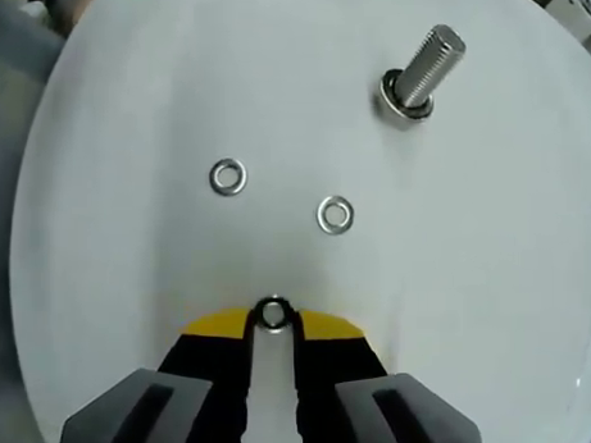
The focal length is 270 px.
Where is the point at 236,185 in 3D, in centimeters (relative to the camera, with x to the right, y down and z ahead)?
(-2.9, -1.8, 13.2)

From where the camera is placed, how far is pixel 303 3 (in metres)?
0.157

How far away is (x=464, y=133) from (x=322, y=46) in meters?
0.113

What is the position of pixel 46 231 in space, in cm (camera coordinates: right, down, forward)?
(-15.1, 1.1, 11.5)

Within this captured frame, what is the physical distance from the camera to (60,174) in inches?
4.76

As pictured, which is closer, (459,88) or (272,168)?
(272,168)

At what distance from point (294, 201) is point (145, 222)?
0.077 metres

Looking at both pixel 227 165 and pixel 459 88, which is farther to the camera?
pixel 459 88

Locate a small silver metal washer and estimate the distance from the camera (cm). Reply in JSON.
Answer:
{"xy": [274, 315], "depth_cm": 12.5}

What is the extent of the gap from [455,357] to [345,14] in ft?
0.810

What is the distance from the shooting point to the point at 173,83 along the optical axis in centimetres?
13.7

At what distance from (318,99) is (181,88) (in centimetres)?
8.2

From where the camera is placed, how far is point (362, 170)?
0.140 m

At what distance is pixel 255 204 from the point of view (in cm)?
13.2

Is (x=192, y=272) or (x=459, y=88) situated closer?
(x=192, y=272)

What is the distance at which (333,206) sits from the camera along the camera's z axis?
5.35 inches

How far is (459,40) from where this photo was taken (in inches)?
3.35

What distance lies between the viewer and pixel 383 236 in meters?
0.137
